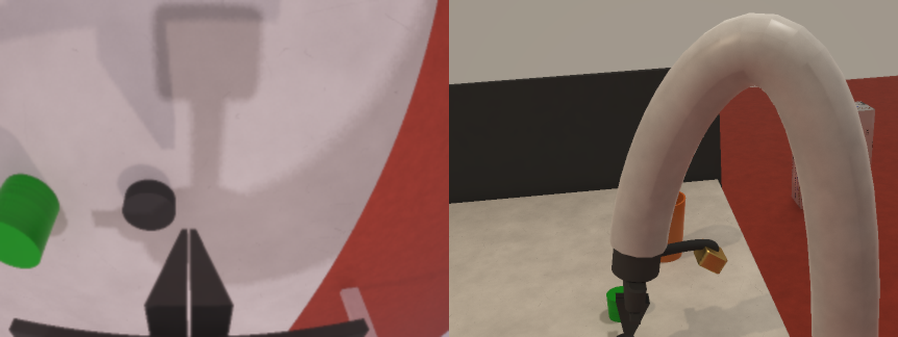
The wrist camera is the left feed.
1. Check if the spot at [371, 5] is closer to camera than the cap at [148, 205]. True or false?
True
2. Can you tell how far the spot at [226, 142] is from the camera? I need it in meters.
I'd say 0.15 meters.
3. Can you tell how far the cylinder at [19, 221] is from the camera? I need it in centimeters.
Its depth is about 12 centimeters.
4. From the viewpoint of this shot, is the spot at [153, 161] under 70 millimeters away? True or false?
False
